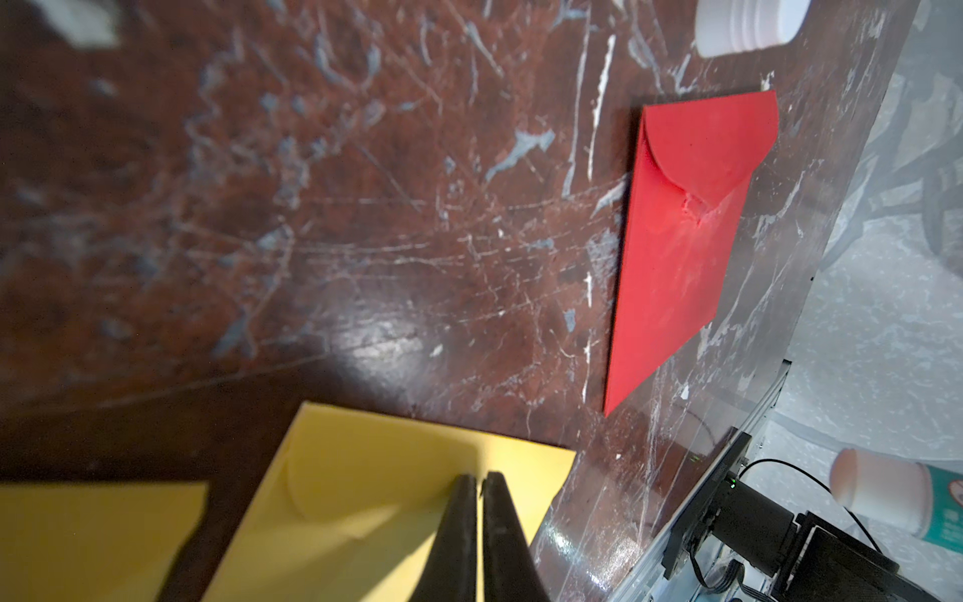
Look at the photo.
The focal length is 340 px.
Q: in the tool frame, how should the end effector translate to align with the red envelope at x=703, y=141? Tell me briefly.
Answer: I'd say 7.9 centimetres to the right and 8.1 centimetres up.
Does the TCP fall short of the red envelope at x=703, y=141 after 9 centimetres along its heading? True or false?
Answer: false
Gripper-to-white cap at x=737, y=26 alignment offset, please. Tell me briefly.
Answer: Just 7.5 centimetres to the right and 11.0 centimetres up.
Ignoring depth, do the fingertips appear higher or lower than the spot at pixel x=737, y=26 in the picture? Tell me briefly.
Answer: In the picture, the fingertips appear lower than the spot at pixel x=737, y=26.
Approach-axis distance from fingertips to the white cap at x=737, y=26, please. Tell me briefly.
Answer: The white cap at x=737, y=26 is 5.9 centimetres ahead.
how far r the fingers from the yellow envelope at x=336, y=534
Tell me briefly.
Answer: I'd put it at 3.8 centimetres.
